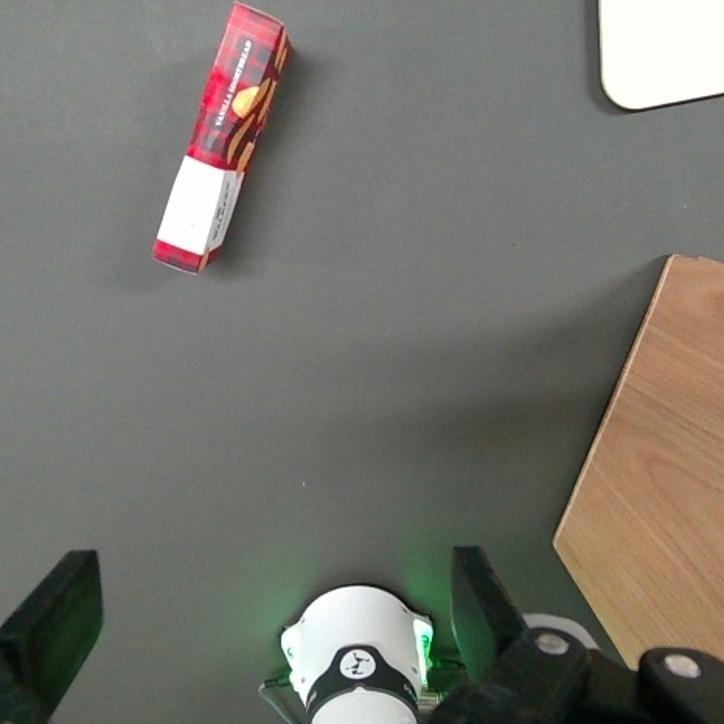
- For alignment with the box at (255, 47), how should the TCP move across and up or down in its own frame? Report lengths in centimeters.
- Left by 3.3 cm; up by 24.0 cm.
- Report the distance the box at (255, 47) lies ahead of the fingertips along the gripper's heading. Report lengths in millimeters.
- Around 346 mm.
